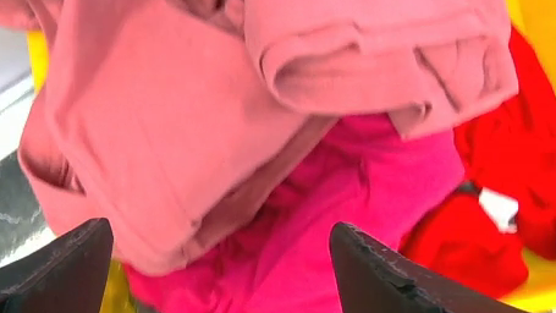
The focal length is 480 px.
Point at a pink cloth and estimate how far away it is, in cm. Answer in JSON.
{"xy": [213, 43], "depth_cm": 21.8}
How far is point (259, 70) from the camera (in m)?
0.198
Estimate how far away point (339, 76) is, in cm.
20.7
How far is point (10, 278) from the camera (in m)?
0.097
